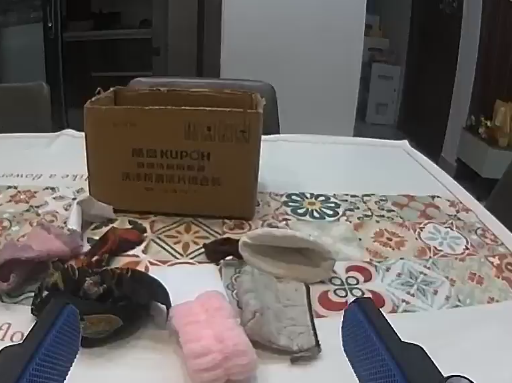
Prompt: Compared with the fluffy pink roll, is the cardboard box at pixel (162, 149) the object that calls for a wider grip from the robot hand?
Response: yes

Prompt: If you stood behind the camera looking the way it points, which hand would be on the side of the cardboard box at pixel (162, 149): left or right?
Response: left

Prompt: A slot cut to match the width of the fluffy pink roll is used for the cardboard box at pixel (162, 149). Is the slot too wide or too narrow for it?
Response: too narrow

